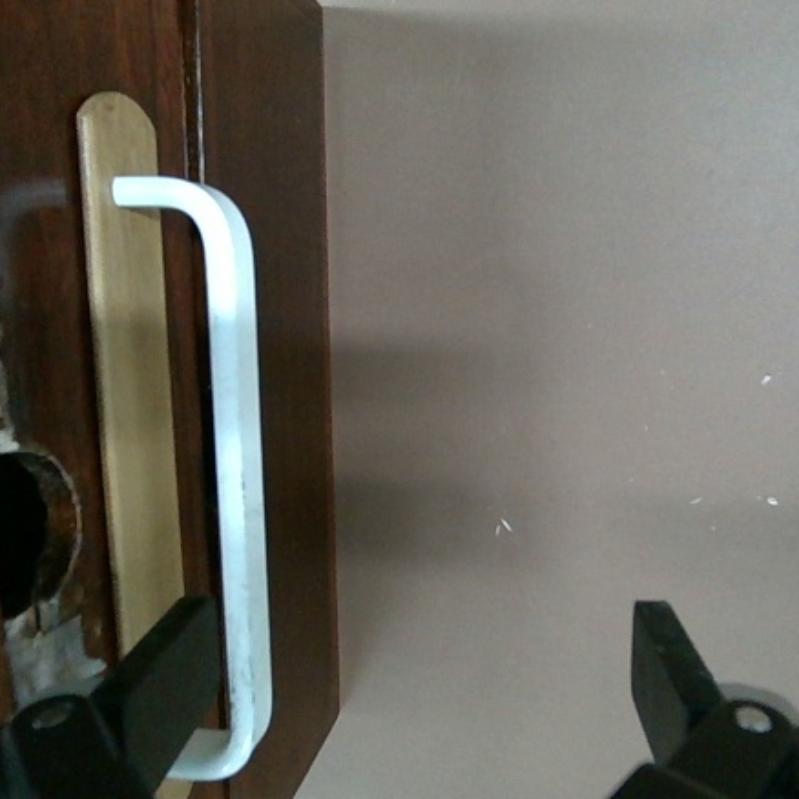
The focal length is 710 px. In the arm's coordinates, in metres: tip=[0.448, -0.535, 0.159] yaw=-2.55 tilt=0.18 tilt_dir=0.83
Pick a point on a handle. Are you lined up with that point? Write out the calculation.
Handle: at (214, 756)
Going straight down, the gripper lands at: (510, 456)
Offset right in the image ≈ -0.066 m
Offset up in the image ≈ -0.047 m
Image right, in the arm's axes = (cos(yaw), sin(yaw)) = (cos(-2.55), sin(-2.55)) = (-0.830, -0.558)
Image up, in the arm's axes = (-sin(yaw), cos(yaw)) = (0.558, -0.830)
Move = offset right * image right + offset up * image up = -0.066 * (-0.830, -0.558) + (-0.047) * (0.558, -0.830) = (0.029, 0.076) m
New position = tip + move = (0.448, -0.535) + (0.029, 0.076) = (0.477, -0.459) m
Length of the move = sqrt(0.029^2 + 0.076^2) = 0.081 m
Lined up (within 0.02 m)? 0.081 >= 0.02, so no
